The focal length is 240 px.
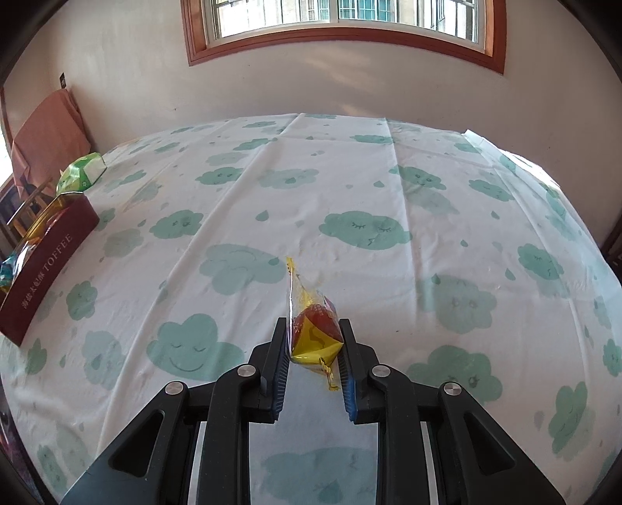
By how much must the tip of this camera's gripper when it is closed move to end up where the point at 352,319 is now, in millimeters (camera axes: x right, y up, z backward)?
(23, 3, -8)

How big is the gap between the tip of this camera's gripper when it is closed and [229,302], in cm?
6.0

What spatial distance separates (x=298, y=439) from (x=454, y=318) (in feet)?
0.381

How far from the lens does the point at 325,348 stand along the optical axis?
3.68 inches

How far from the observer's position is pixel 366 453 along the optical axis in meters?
0.087

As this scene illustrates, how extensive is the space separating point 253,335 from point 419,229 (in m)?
0.152

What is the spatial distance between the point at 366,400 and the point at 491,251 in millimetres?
180

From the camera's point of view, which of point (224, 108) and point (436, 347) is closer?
point (436, 347)

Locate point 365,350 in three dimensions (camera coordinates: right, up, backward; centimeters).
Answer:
(2.2, -3.6, -9.3)

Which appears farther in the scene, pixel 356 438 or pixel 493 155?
pixel 493 155

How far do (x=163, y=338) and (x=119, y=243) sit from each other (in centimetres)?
14.8

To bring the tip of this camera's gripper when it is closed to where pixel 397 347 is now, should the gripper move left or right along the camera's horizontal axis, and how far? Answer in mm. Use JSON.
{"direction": "right", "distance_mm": 47}

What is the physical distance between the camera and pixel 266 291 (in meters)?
0.153

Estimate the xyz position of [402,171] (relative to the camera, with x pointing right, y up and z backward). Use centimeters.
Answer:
(10.7, 10.8, -25.1)

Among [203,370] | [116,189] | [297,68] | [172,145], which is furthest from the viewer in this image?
[297,68]

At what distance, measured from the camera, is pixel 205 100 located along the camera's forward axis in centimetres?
100.3

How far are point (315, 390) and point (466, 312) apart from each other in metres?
0.109

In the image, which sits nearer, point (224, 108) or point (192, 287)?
point (192, 287)

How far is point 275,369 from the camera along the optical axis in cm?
8.0

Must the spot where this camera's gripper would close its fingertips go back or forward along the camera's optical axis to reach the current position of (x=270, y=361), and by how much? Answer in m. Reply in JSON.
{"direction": "back", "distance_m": 0.047}

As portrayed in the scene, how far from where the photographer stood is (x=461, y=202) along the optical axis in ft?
0.696

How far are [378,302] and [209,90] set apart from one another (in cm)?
139.0

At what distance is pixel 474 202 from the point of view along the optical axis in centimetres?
21.3

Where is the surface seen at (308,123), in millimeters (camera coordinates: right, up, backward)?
(-5, 256, -384)

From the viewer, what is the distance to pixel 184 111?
1068 millimetres

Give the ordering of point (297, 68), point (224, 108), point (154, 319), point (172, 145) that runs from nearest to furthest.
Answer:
point (154, 319), point (172, 145), point (297, 68), point (224, 108)

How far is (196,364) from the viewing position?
0.397 ft
